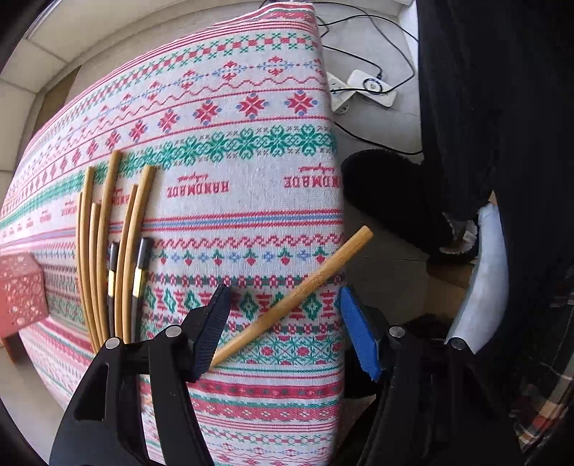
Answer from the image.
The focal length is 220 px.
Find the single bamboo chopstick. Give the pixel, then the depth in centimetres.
(296, 293), 11.2 cm

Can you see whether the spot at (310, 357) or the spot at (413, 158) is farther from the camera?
spot at (413, 158)

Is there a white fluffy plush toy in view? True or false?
False.

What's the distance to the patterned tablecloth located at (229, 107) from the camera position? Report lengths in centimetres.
11.2

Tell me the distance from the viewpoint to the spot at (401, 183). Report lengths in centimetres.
29.1

